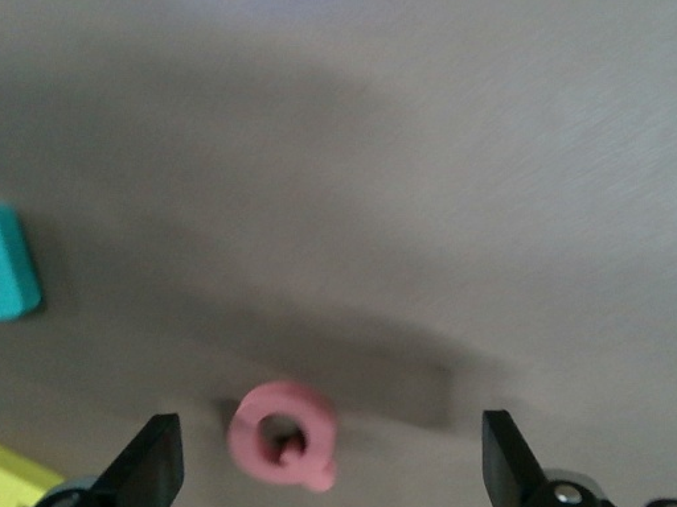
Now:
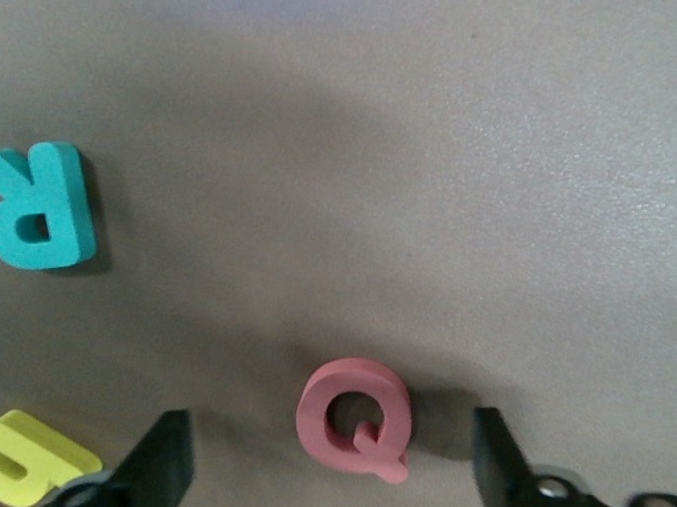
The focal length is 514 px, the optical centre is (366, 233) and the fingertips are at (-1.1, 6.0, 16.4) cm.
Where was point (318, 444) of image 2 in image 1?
[248, 459]
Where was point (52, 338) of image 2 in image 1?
[9, 377]
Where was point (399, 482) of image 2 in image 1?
[326, 489]
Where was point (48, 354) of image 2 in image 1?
[7, 391]
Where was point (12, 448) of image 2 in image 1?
out of view
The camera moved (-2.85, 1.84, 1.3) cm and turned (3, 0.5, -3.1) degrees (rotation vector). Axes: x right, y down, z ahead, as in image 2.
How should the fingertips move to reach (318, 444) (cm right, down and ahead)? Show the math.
Same point in image 1: (248, 459)
Lens distortion: small
Without the rotation = (248, 459) rotated by (-3, -0.5, 3.1) degrees = (227, 485)
Disparity in x = 227 − 318 = -91 px
Pixels from centre = 227 − 366 = -139 px
Depth = (focal length × move right − pixels from centre × move ahead) ÷ disparity = (514 × (-2.85) − (-139) × 1.3) ÷ (-91) = (-1464.9 − (-180.7)) ÷ (-91) = -1284.2 ÷ (-91) = 14.1 cm
Right of the camera = (x − centre x) × depth ÷ focal length = (318 − 366) × 14.1 ÷ 514 = -1.3 cm
Down from the camera = (y − centre y) × depth ÷ focal length = (444 − 233) × 14.1 ÷ 514 = 5.8 cm
Offset = (right, down, depth) − fingertips = (-1.3, 5.8, 14.1) − (-1.1, 6.0, 16.4) = (-0.2, -0.2, -2.3) cm
Would closing now pinch that exact spot? yes
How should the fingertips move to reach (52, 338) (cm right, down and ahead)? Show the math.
Same point in image 1: (9, 377)
Lens distortion: small
Without the rotation = (9, 377) rotated by (-3, -0.5, 3.1) degrees = (-11, 387)
Disparity in x = -11 − 52 = -63 px
Pixels from centre = -11 − 366 = -377 px
Depth = (focal length × move right − pixels from centre × move ahead) ÷ disparity = (514 × (-2.85) − (-377) × 1.3) ÷ (-63) = (-1464.9 − (-490.1)) ÷ (-63) = -974.8 ÷ (-63) = 15.5 cm
Right of the camera = (x − centre x) × depth ÷ focal length = (52 − 366) × 15.5 ÷ 514 = -9.5 cm
Down from the camera = (y − centre y) × depth ÷ focal length = (338 − 233) × 15.5 ÷ 514 = 3.2 cm
Offset = (right, down, depth) − fingertips = (-9.5, 3.2, 15.5) − (-1.1, 6.0, 16.4) = (-8.4, -2.8, -0.9) cm
Would closing now pinch that exact spot? no
